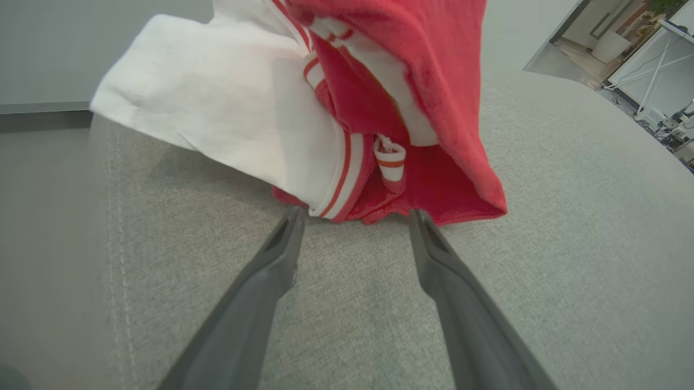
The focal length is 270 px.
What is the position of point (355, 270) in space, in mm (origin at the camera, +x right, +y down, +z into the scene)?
(5, 40, 142)

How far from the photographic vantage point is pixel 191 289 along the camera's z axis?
127mm

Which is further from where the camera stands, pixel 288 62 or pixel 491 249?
pixel 491 249

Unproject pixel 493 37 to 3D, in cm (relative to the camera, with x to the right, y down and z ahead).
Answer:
(41.7, -45.0, 74.0)

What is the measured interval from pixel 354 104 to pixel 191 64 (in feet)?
0.266

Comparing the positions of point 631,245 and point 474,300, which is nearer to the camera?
point 474,300

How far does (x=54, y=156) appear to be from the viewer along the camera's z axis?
1.537 ft

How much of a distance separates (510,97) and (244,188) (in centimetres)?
36.4

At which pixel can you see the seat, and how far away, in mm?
(570, 243), 208 mm

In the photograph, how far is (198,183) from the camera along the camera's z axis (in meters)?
0.157

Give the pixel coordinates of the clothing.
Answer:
(411, 81)

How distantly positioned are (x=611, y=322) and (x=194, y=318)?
0.864 feet

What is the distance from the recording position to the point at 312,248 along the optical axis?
144mm

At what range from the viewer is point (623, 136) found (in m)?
0.415

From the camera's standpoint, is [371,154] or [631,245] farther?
[631,245]

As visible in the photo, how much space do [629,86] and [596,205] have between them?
126.13 inches

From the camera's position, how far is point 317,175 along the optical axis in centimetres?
13.4

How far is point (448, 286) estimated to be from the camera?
0.074 meters

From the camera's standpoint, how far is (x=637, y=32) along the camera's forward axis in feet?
8.756
